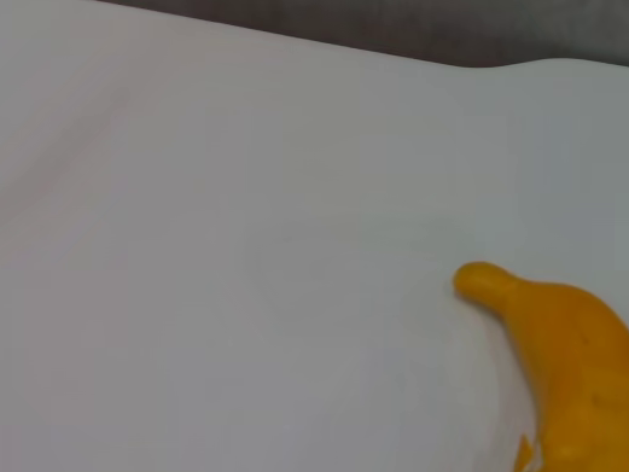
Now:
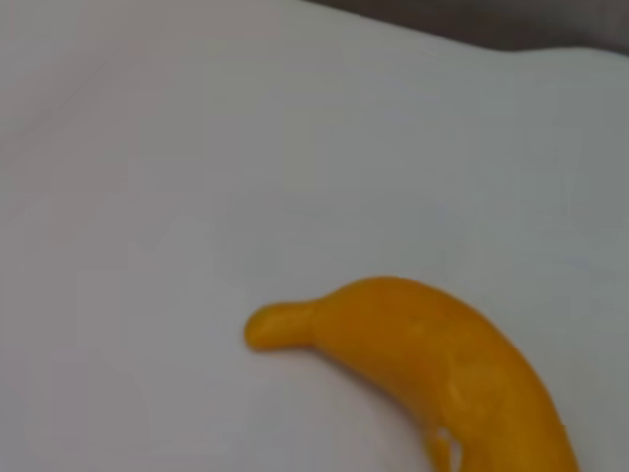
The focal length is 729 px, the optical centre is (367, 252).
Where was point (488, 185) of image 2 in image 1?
[474, 197]
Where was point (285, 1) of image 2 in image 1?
[273, 39]
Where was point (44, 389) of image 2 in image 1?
[66, 423]
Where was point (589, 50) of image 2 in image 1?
[566, 60]
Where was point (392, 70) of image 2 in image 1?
[378, 96]
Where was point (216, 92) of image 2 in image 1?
[212, 131]
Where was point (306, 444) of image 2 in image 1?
[313, 457]
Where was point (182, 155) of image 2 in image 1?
[183, 193]
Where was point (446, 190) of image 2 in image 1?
[434, 205]
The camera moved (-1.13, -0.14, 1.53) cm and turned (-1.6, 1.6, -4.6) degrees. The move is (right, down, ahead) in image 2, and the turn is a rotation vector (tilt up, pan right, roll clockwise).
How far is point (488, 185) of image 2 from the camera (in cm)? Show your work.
Match in image 1: (474, 197)
Lens distortion: small
With the camera's turn undone = (474, 197) rotated by (1.6, -1.6, 4.6) degrees = (458, 185)
Shift in x = 458 − 488 = -30 px
Pixels from centre = 458 − 367 = 91 px
Depth = (focal length × move right − pixels from centre × move ahead) ÷ shift = (729 × (-1.13) − 91 × 1.53) ÷ (-30) = (-823.77 − 139.23) ÷ (-30) = -963 ÷ (-30) = 32.1 cm
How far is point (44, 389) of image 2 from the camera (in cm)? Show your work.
Match in image 1: (66, 423)
Lens distortion: small
With the camera's turn undone = (66, 423) rotated by (1.6, -1.6, 4.6) degrees = (32, 378)
Shift in x = 32 − 44 = -12 px
Pixels from centre = 32 − 367 = -335 px
Depth = (focal length × move right − pixels from centre × move ahead) ÷ shift = (729 × (-1.13) − (-335) × 1.53) ÷ (-12) = (-823.77 − (-512.55)) ÷ (-12) = -311.22 ÷ (-12) = 25.9 cm
